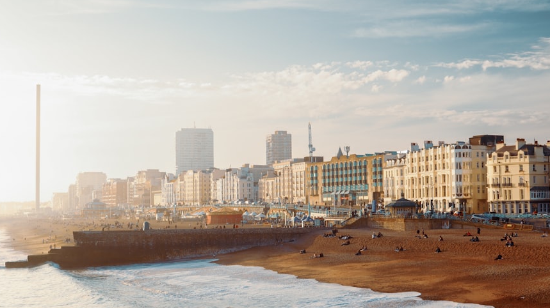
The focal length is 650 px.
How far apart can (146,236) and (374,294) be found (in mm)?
37614

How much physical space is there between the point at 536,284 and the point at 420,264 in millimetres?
12798

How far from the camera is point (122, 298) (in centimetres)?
4709

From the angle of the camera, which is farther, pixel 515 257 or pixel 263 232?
pixel 263 232

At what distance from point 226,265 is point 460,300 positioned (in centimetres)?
3067

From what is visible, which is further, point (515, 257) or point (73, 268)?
point (73, 268)

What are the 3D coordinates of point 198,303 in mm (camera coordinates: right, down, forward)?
(-5052, 9916, 43011)

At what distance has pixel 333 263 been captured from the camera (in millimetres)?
57595

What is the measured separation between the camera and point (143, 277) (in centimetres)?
5836

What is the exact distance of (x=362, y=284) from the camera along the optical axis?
45.8m

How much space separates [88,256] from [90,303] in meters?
25.3

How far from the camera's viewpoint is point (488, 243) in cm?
5665

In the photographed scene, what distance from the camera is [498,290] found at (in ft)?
126

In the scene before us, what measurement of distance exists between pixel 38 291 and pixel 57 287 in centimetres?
201

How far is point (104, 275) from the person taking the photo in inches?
2413

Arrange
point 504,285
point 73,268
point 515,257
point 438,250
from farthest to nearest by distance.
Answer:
point 73,268, point 438,250, point 515,257, point 504,285

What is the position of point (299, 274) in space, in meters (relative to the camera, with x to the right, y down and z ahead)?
(2.06, 9.99, 53.87)

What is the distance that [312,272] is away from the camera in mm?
54079

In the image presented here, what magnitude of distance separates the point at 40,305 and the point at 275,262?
24.5 metres

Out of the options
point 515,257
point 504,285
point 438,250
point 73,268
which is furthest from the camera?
point 73,268

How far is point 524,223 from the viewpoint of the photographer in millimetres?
76906

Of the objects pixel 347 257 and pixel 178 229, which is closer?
pixel 347 257

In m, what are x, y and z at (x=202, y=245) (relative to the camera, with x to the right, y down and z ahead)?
(-8.49, 10.62, 75.47)
